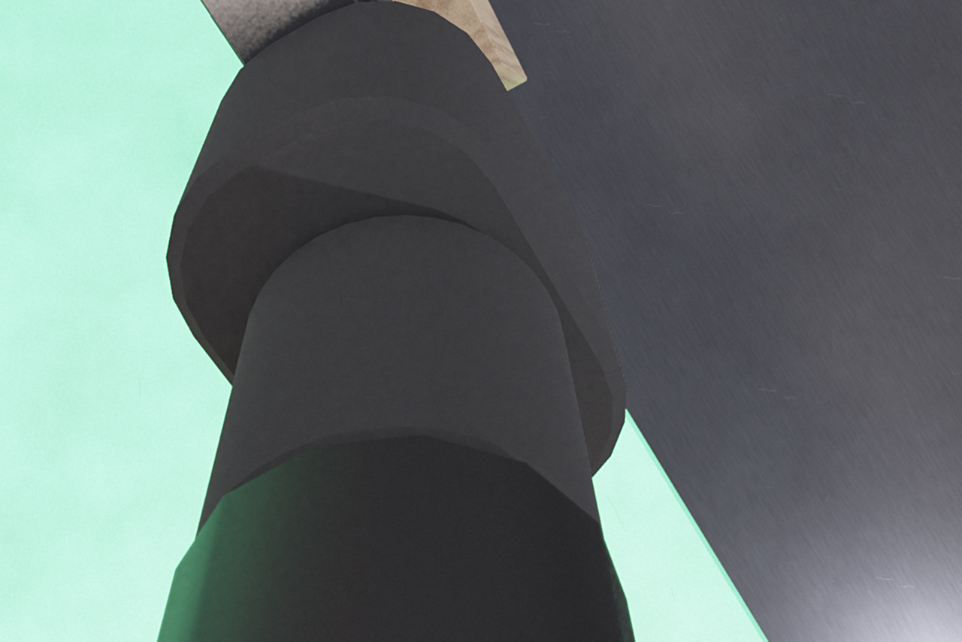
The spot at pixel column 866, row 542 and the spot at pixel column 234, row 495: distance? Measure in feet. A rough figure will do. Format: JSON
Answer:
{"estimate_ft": 4}
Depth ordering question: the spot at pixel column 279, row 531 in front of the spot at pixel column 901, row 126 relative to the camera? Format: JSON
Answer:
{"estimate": true}
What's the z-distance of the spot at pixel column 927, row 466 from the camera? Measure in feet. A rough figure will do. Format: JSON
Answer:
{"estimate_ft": 5}
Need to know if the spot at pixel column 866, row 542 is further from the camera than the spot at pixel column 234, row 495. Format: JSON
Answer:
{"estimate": true}
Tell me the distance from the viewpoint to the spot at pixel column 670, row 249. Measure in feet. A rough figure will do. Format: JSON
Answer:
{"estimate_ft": 5}
